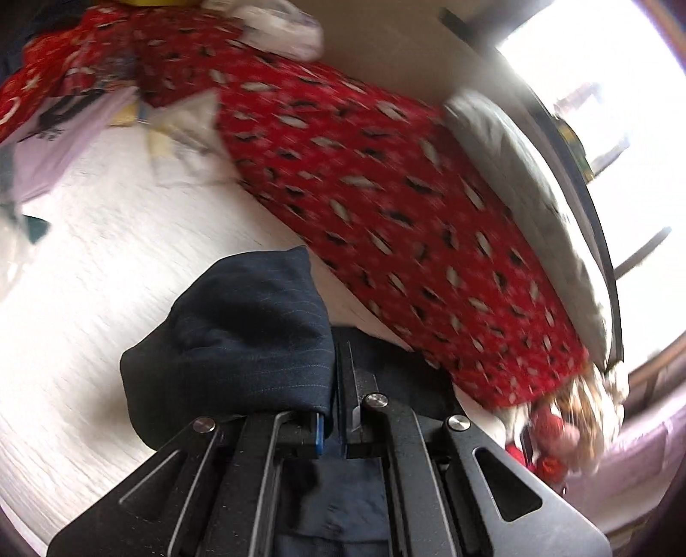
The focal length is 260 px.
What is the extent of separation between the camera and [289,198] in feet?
1.33

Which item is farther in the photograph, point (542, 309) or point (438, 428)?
point (542, 309)

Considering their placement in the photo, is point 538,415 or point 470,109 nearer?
point 470,109

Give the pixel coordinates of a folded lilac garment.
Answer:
[52, 142]

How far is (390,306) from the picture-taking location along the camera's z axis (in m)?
0.48

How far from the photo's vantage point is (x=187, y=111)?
0.31 meters

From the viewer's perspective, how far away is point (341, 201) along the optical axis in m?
0.38

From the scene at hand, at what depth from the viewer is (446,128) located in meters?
0.28

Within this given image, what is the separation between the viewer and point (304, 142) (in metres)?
0.34

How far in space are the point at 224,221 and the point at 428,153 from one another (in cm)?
29.3

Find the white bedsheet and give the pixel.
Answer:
(86, 279)

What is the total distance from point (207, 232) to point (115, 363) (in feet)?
0.66

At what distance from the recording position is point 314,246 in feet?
1.48

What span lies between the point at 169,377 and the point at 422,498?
113 millimetres

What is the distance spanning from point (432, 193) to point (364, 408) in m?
0.33

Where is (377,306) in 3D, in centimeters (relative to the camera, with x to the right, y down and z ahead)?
(7.9, 4.6, 49.3)

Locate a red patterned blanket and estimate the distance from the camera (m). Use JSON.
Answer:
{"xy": [386, 206], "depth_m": 0.368}

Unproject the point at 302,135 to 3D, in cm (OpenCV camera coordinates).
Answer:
(-4.6, -21.2, 33.7)

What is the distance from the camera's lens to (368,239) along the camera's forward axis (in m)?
0.41

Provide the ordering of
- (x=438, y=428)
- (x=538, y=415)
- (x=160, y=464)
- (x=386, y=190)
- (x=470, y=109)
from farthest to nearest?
(x=538, y=415)
(x=386, y=190)
(x=470, y=109)
(x=438, y=428)
(x=160, y=464)
